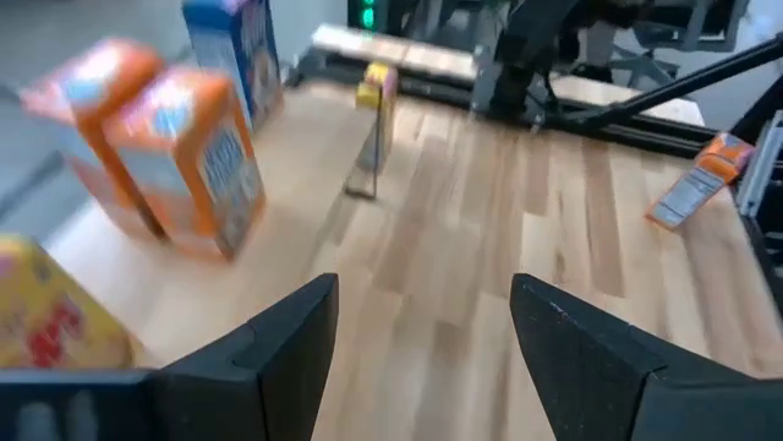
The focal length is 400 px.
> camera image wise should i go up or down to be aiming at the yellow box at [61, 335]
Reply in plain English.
Per the wrist feed, pointing the jaws at the yellow box at [61, 335] needs a move down.
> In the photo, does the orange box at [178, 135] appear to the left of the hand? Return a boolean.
true
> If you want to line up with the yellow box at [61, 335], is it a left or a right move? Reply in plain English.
The lateral correction needed for the yellow box at [61, 335] is to the left.
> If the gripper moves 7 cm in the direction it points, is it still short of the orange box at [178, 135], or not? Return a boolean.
true
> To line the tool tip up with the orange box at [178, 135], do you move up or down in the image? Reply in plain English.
In the camera picture, the vertical way to aim at the orange box at [178, 135] is up.
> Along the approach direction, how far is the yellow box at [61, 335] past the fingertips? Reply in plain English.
Counting only the direction the gripper points, the yellow box at [61, 335] is ahead of the jaw tips by 6.4 cm.
